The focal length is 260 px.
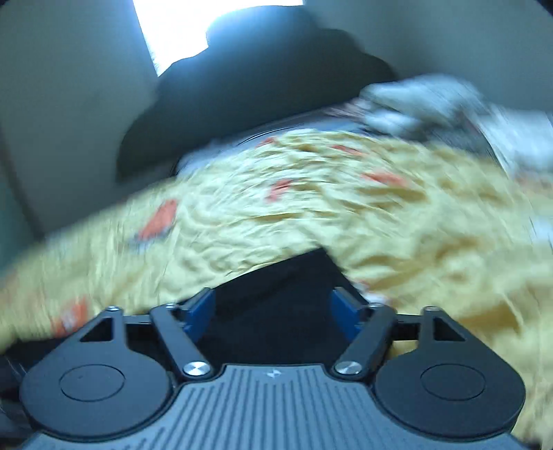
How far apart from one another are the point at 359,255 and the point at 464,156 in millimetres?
385

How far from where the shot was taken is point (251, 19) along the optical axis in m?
1.144

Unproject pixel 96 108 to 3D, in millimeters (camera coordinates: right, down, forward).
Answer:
(-1027, -723, 1102)

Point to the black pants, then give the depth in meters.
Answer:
(286, 287), 0.259 meters

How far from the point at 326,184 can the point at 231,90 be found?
1193mm

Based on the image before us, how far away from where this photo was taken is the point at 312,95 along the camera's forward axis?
145.3 cm

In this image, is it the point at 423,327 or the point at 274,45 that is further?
the point at 274,45

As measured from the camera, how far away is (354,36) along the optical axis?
1.380m

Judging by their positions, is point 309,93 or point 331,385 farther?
point 309,93

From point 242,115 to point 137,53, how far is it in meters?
0.769

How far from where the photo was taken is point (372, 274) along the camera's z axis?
239 mm

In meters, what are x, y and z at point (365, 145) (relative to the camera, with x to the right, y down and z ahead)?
(0.216, -0.208, 0.564)

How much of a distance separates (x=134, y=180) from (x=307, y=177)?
4.114 ft

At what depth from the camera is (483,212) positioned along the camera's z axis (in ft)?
0.836

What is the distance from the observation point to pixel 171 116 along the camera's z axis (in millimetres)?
1260

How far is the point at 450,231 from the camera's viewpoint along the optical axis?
0.236 metres

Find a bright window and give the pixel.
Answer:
[207, 24]

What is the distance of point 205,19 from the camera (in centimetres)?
112.4

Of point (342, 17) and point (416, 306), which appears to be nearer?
point (416, 306)
